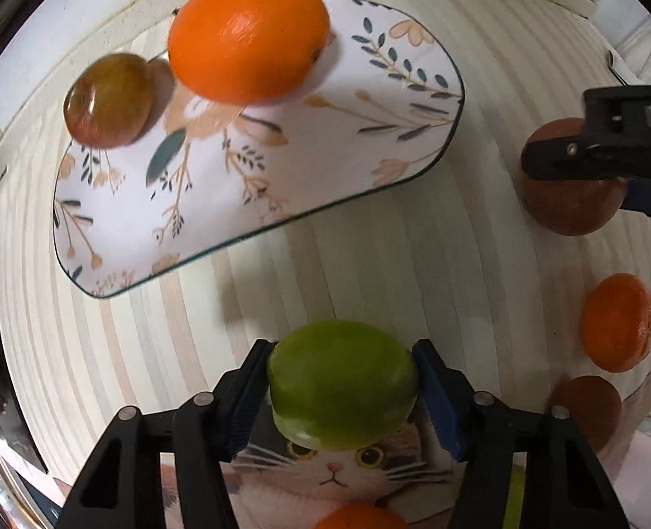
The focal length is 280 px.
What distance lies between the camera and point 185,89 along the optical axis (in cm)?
14.3

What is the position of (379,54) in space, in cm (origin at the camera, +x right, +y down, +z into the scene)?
(3.1, -13.1, 13.4)

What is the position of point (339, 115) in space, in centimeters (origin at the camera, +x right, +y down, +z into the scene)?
(0.7, -8.1, 13.5)

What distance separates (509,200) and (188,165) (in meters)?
0.188

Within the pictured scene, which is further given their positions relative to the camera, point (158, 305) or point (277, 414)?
point (158, 305)

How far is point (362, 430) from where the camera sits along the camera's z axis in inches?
3.30

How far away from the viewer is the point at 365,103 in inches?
5.29

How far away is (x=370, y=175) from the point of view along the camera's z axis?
11.8 centimetres

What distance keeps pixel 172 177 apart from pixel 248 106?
6.0 centimetres

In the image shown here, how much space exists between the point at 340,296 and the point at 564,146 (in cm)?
12.5

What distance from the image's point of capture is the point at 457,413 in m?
0.062

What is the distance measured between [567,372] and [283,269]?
0.195m

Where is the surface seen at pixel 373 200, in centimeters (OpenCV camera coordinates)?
(2.4, -3.3, 13.8)

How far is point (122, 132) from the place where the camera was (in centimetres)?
11.8

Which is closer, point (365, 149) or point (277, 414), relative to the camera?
point (277, 414)

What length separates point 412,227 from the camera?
0.136 meters

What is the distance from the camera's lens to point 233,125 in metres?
0.139

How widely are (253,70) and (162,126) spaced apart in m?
0.093

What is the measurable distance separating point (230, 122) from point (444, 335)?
0.548ft

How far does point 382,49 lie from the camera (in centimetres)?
13.2
